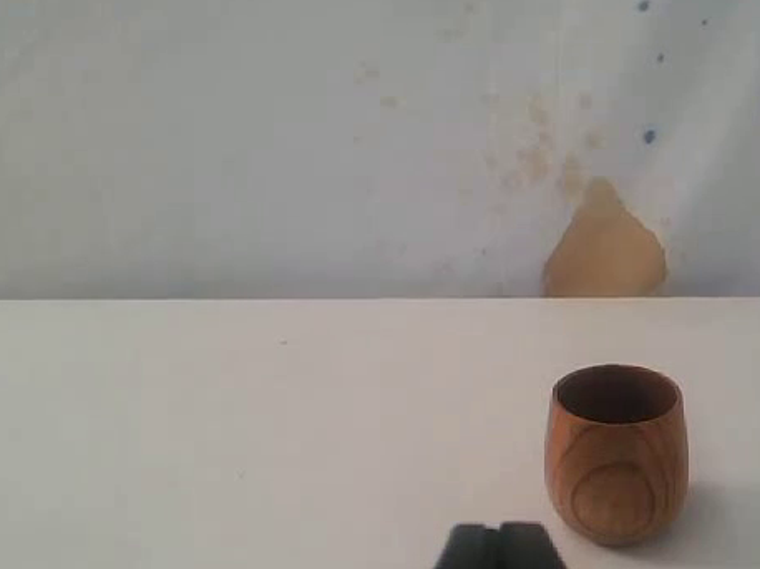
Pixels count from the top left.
Question: How wide is the small brown wooden cup, so I know how far to open the claw? I need it in mm.
Answer: 72mm.

Question: How far is the small brown wooden cup from where the picture was taken? I need it in mm.
Answer: 396mm.

